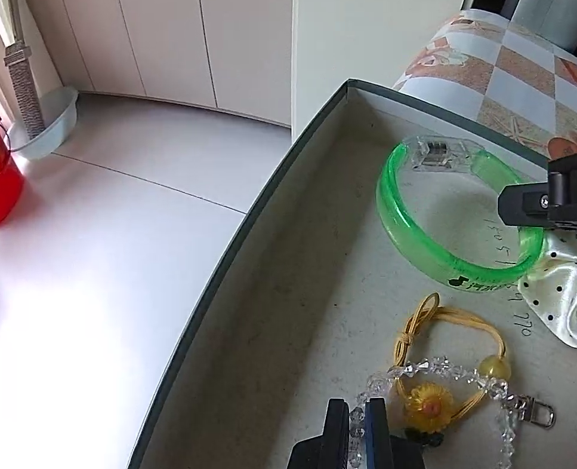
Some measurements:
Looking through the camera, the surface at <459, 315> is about 13.9 cm away.
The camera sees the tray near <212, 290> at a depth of 12.0 cm.
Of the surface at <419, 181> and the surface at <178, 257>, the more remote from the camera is the surface at <178, 257>.
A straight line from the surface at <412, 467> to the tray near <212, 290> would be 8.2 cm long.
